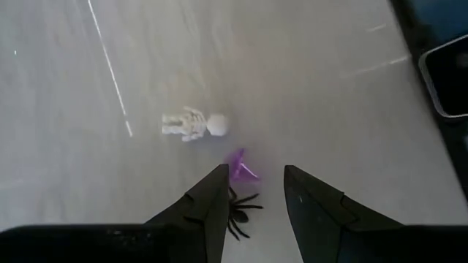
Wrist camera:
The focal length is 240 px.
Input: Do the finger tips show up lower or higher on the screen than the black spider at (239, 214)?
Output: Higher.
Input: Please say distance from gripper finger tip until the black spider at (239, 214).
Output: Roughly 0.032 meters.
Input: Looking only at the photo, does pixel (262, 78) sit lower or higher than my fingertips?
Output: Higher.
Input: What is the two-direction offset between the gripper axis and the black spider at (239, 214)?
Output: Left 0.008 meters, down 0.030 meters.
